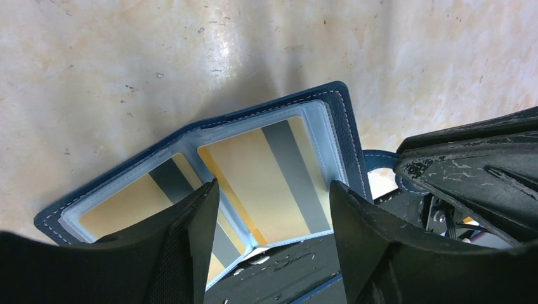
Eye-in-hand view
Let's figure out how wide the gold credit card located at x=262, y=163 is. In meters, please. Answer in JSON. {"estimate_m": 0.051}
